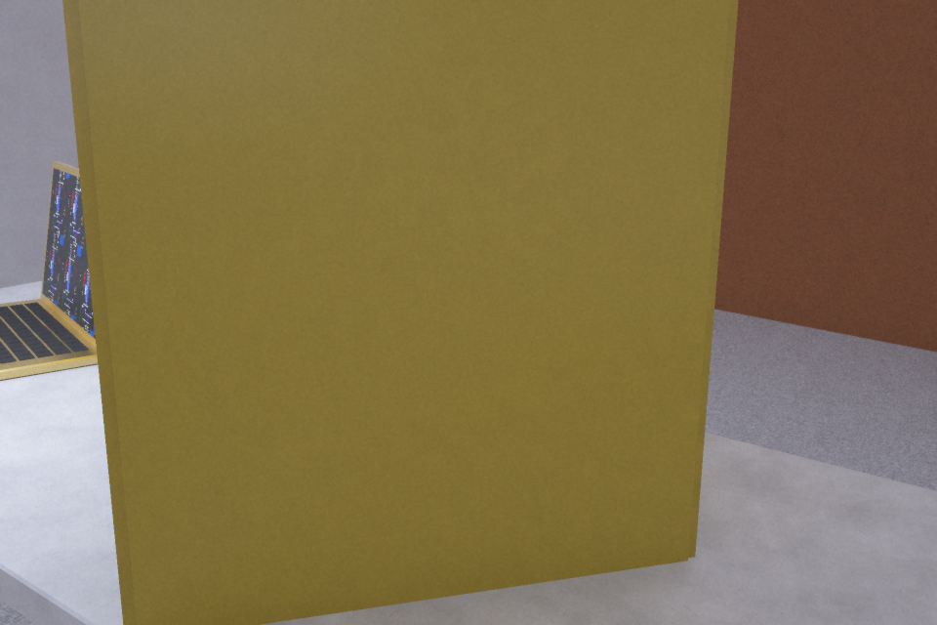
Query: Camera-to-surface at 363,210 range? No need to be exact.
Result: Approximately 52 cm.
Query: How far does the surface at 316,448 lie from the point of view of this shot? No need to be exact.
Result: Approximately 55 cm.
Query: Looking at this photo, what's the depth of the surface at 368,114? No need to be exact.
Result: Approximately 51 cm.
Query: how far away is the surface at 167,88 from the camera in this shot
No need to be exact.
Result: Approximately 48 cm.
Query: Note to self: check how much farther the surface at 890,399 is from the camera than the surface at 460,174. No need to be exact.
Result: Approximately 277 cm.
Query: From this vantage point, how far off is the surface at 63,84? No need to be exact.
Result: Approximately 395 cm.
